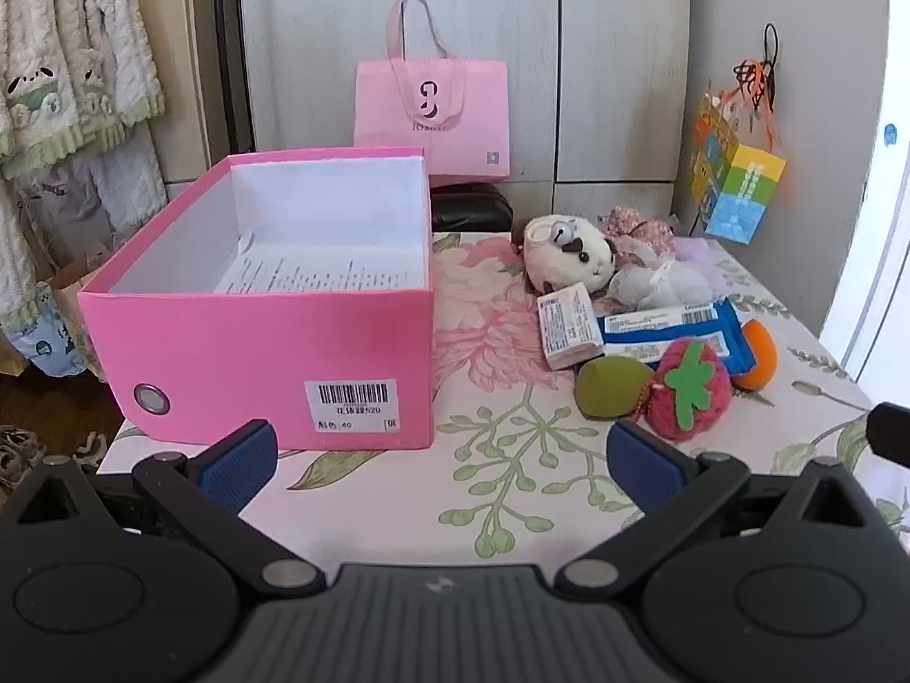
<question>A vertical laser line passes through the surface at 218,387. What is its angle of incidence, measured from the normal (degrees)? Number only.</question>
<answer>88</answer>
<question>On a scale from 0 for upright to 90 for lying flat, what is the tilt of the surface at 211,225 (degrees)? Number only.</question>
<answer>1</answer>
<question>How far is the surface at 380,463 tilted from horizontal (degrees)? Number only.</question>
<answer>0</answer>
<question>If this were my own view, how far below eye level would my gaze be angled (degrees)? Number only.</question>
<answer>35</answer>
